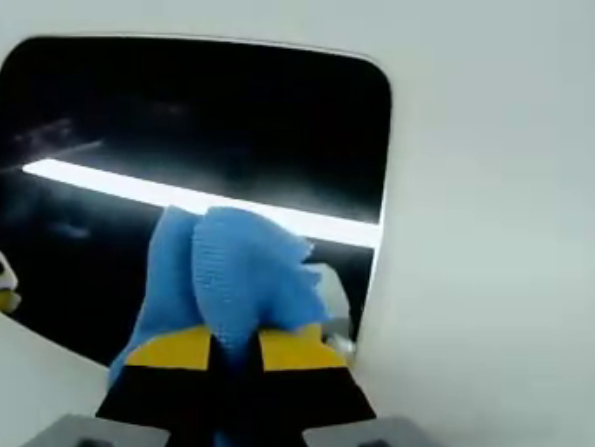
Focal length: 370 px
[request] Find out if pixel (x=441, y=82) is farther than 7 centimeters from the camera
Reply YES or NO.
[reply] YES
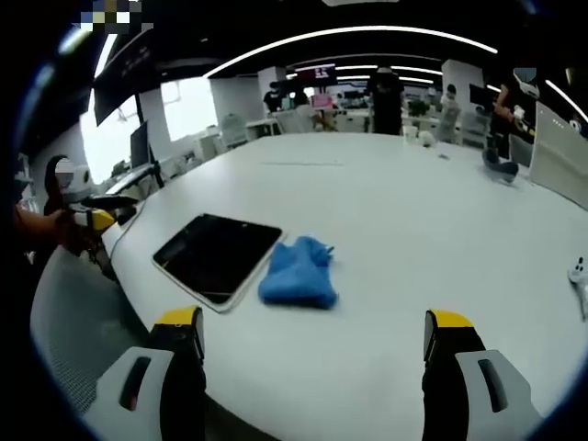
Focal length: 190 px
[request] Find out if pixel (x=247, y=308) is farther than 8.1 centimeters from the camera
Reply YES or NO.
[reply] YES
